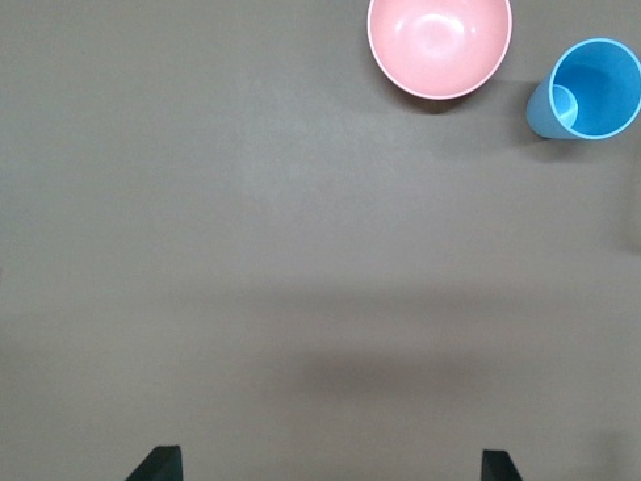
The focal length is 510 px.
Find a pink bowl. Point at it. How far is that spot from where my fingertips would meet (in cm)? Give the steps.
Where the fingertips would meet: at (336, 460), depth ≈ 16.4 cm
Pink bowl: at (440, 16), depth ≈ 50.3 cm
Forward = object depth − fingertip depth = 50.3 − 16.4 = 33.9 cm
Right of the fingertips ≈ 8.1 cm
Down from the fingertips ≈ -31.8 cm
Distance = √(forward² + right² + down²) = √(33.9² + 8.1² + (-31.8)²) = 47.2 cm
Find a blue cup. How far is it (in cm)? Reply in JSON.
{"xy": [590, 96], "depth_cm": 50.2}
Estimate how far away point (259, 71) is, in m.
0.523
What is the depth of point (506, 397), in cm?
57.4
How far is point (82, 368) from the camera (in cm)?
56.5
